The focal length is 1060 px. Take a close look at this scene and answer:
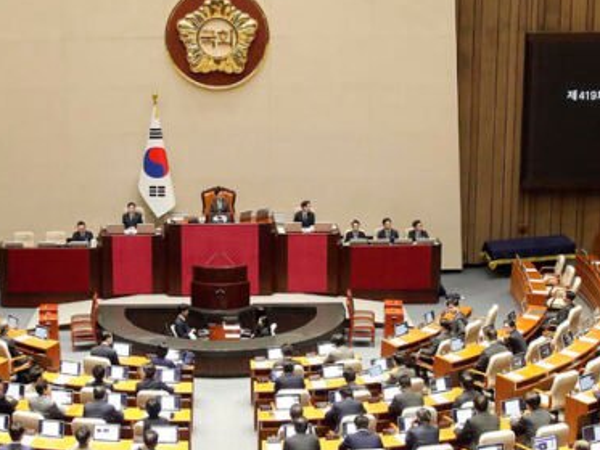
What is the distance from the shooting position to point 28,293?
18.6 m

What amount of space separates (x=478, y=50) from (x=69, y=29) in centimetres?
793

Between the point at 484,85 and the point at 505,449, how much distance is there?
1155cm

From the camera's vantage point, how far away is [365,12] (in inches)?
789

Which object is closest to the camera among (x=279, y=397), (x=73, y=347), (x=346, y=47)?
(x=279, y=397)

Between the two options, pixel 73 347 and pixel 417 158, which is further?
pixel 417 158

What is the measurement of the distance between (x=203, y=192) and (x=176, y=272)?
2.23 m

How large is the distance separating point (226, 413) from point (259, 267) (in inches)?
210

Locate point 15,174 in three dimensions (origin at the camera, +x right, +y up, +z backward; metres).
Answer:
(-5.45, 0.96, -19.99)

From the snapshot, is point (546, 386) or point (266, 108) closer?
point (546, 386)

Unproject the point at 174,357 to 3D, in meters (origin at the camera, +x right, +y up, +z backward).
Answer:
(-1.72, -1.80, -14.48)

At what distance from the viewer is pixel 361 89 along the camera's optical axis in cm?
2030

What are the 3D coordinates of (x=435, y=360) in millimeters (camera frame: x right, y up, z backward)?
(1788, -1810, -14580)

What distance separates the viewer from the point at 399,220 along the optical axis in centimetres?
2081

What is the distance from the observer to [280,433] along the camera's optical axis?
39.1ft

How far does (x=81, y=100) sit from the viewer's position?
65.2 feet

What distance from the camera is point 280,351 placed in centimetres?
1505

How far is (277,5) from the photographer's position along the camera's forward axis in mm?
19913

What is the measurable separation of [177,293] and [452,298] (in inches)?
197

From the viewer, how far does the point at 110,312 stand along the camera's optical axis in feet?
57.3

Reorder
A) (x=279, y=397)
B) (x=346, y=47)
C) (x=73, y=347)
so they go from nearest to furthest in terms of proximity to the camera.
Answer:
(x=279, y=397), (x=73, y=347), (x=346, y=47)

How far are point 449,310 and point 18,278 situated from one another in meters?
7.59

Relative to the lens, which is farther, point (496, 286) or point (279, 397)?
point (496, 286)
